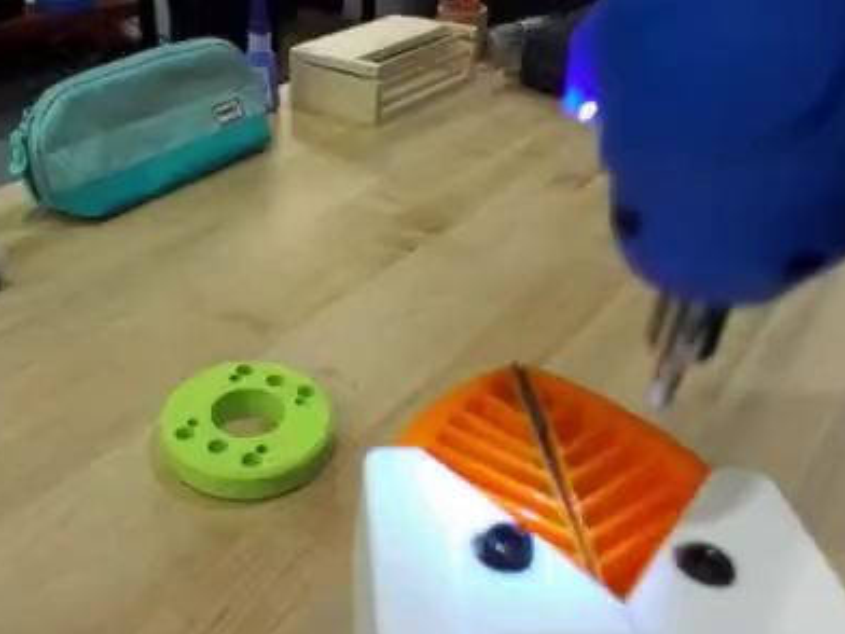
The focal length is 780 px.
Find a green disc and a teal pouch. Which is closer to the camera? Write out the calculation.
Green disc: pixel (242, 428), depth ≈ 42.0 cm
Teal pouch: pixel (147, 121), depth ≈ 62.9 cm
Depths: 42.0 < 62.9
Answer: green disc
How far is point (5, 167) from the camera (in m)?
1.480
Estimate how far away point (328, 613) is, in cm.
33.5
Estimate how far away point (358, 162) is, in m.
0.707
